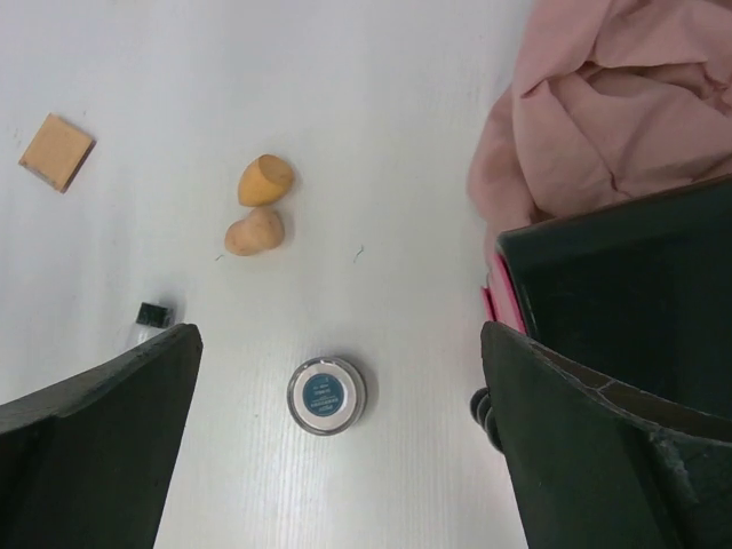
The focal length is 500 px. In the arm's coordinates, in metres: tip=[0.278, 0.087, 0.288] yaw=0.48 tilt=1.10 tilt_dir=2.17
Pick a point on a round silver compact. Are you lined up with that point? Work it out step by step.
Round silver compact: at (325, 389)
Going straight down, the gripper lands at: (421, 359)
Error right in the image ≈ -0.076 m
Error up in the image ≈ -0.023 m
Image right, in the arm's axes = (cos(yaw), sin(yaw)) = (cos(0.48), sin(0.48)) = (0.887, 0.462)
Image up, in the arm's axes = (-sin(yaw), cos(yaw)) = (-0.462, 0.887)
Move = error right × image right + error up × image up = -0.076 × (0.887, 0.462) + (-0.023) × (-0.462, 0.887) = (-0.057, -0.056) m
New position = tip + move = (0.278, 0.087) + (-0.057, -0.056) = (0.221, 0.031) m
Distance to move = √((-0.057)² + (-0.056)²) = 0.080 m
Lined up (within 0.02 m)? 0.080 ≥ 0.02, so no
